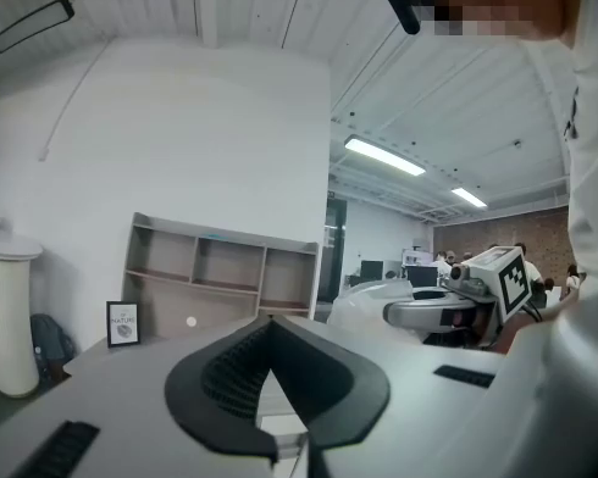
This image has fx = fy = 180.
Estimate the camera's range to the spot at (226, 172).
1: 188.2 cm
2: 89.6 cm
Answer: 2
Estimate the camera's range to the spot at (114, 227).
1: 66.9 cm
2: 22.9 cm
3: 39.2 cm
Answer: 1
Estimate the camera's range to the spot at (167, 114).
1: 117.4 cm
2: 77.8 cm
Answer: 2
